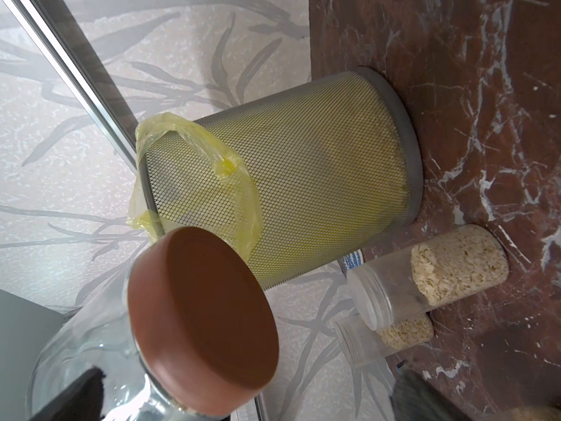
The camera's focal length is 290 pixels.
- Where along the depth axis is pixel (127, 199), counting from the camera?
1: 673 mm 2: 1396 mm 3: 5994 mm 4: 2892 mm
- 1: 673 mm
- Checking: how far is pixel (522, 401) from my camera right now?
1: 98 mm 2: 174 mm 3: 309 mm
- 3: 309 mm
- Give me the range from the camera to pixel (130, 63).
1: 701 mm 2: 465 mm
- 2: 465 mm
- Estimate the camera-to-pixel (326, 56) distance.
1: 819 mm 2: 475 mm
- 2: 475 mm
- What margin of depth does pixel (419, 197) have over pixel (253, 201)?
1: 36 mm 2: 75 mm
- 2: 75 mm
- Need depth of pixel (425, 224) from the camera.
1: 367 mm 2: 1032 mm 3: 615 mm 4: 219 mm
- 1: 367 mm
